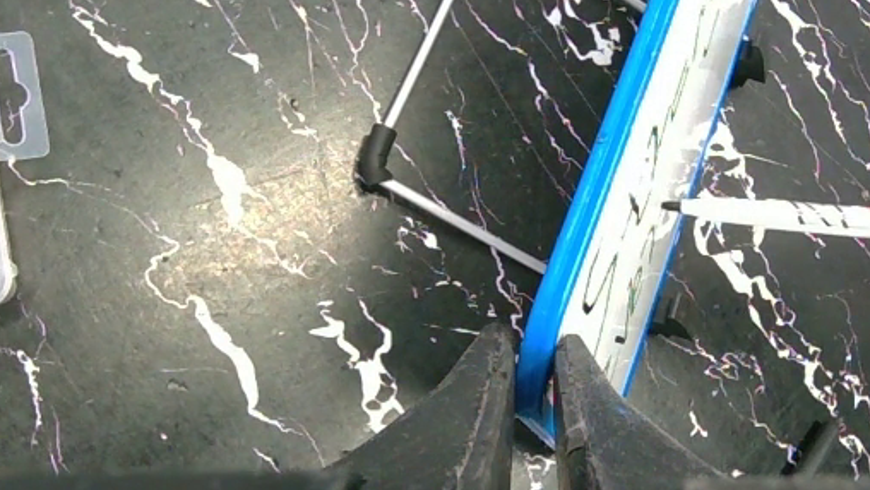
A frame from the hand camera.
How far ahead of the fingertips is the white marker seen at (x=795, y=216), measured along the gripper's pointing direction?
That'd be 8.6 cm.
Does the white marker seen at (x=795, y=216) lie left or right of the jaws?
For the white marker seen at (x=795, y=216), it's right.
